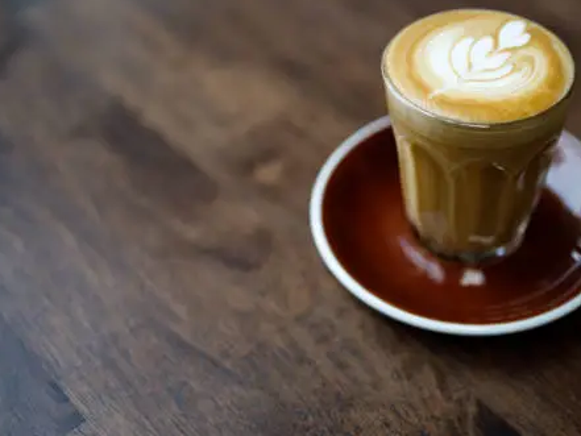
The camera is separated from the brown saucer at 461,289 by 0.54 m.
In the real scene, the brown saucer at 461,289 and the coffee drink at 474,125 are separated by 0.09 m, point to point.
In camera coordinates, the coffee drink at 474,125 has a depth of 0.49 m.
